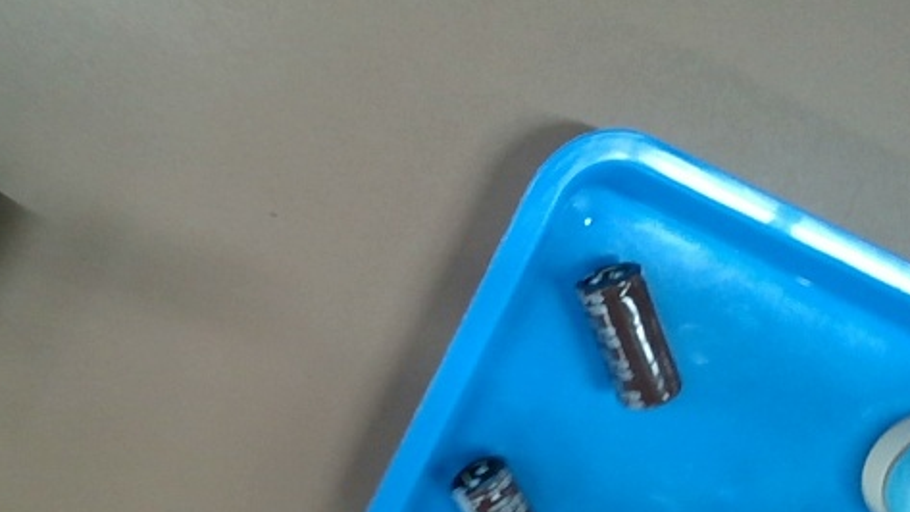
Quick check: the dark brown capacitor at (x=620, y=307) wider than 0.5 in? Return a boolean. True
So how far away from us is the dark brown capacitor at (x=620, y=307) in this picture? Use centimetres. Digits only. 31.8
